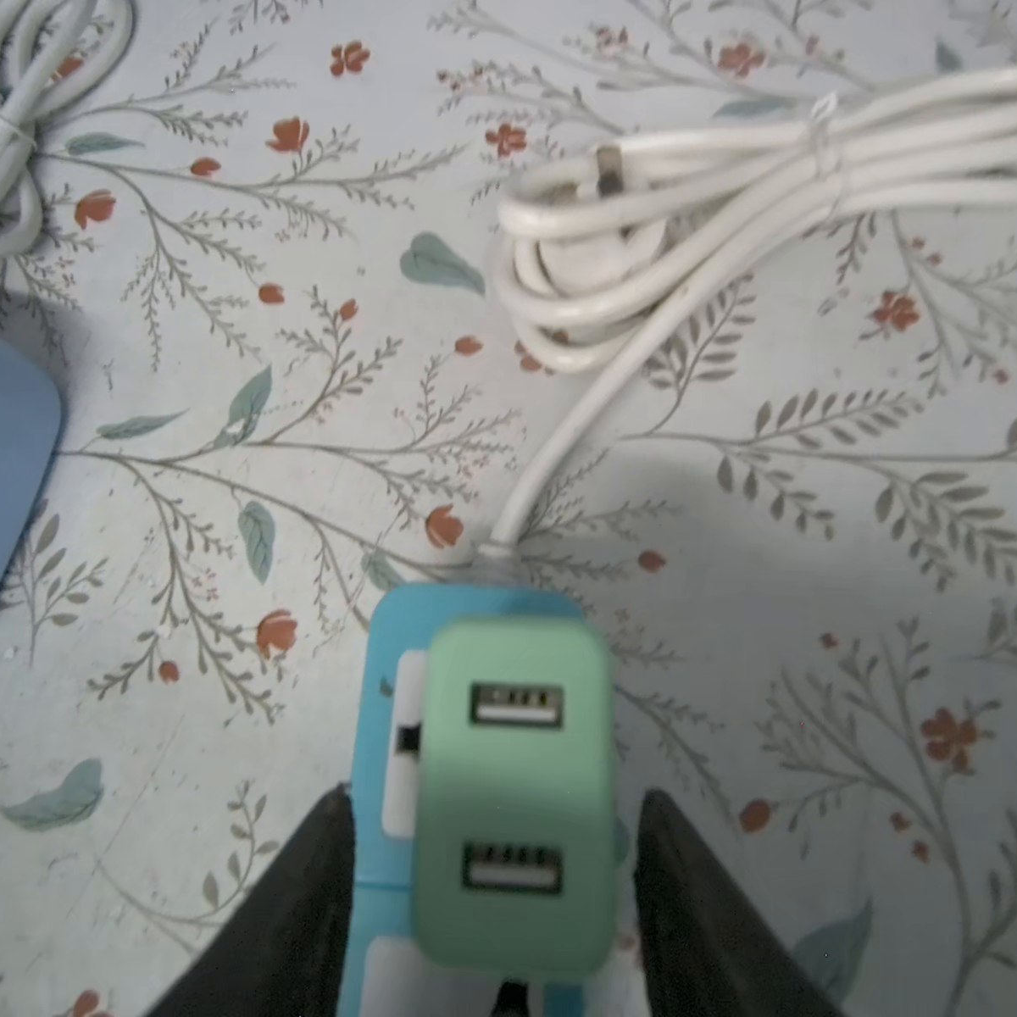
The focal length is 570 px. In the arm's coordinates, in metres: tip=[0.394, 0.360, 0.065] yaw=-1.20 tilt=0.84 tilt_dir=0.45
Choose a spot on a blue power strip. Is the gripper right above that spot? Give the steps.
Blue power strip: at (371, 965)
Spot straight below the gripper: (490, 821)
Offset right in the picture ≈ -0.025 m
Offset up in the picture ≈ -0.025 m
Picture right, in the arm's axes = (cos(yaw), sin(yaw)) = (cos(-1.20), sin(-1.20)) = (0.362, -0.932)
Picture up, in the arm's axes = (-sin(yaw), cos(yaw)) = (0.932, 0.362)
Move = offset right · picture right + offset up · picture up = -0.025 · (0.362, -0.932) + (-0.025) · (0.932, 0.362) = (-0.032, 0.014) m
New position = tip + move = (0.394, 0.360) + (-0.032, 0.014) = (0.362, 0.374) m
Distance to move = √((-0.032)² + 0.014²) = 0.035 m
Lined up (within 0.02 m)? 0.035 ≥ 0.02, so no
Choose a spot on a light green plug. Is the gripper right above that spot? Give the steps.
Light green plug: at (513, 817)
Spot straight below the gripper: (490, 821)
Offset right in the picture ≈ 0.005 m
Offset up in the picture ≈ 0.004 m
Picture right, in the arm's axes = (cos(yaw), sin(yaw)) = (cos(-1.20), sin(-1.20)) = (0.362, -0.932)
Picture up, in the arm's axes = (-sin(yaw), cos(yaw)) = (0.932, 0.362)
Move = offset right · picture right + offset up · picture up = 0.005 · (0.362, -0.932) + 0.004 · (0.932, 0.362) = (0.006, -0.003) m
New position = tip + move = (0.394, 0.360) + (0.006, -0.003) = (0.400, 0.357) m
Distance to move = √(0.006² + (-0.003)²) = 0.007 m
Lined up (within 0.02 m)? 0.007 < 0.02, so yes
